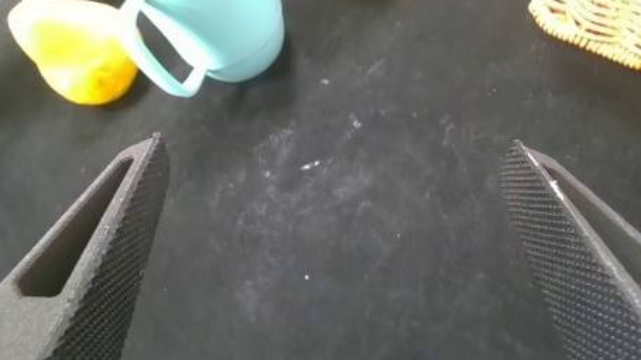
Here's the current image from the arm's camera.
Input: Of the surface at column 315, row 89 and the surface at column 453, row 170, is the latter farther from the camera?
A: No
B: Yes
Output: A
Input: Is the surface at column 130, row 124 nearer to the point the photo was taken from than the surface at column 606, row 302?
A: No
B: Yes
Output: A
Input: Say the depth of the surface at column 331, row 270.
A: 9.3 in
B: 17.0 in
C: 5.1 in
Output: A
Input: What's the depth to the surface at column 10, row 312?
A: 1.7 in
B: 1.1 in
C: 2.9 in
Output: C
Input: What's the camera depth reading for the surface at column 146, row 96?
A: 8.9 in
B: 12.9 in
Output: B
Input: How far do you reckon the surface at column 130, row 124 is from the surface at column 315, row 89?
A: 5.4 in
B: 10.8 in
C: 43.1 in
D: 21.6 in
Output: A
